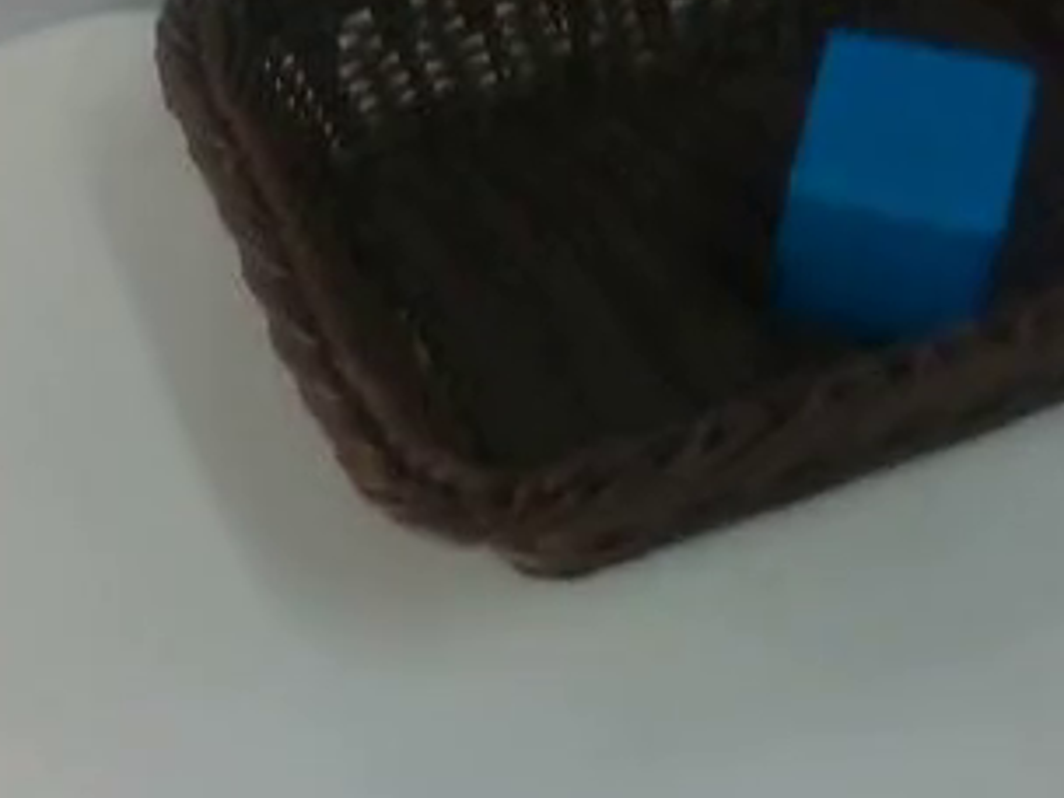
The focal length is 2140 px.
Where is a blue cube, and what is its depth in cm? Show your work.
Location: (911, 138)
Endpoints: (797, 167), (1008, 217)
Size in pixels = √((1008 − 797)² + (217 − 167)²) = 217 px
True size ≈ 4.8 cm
Distance = focal length × true size ÷ size in pixels = 2140 × 4.8 ÷ 217 = 47.3 cm
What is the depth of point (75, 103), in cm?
59.8
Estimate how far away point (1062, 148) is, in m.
0.559
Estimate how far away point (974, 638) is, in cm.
49.5
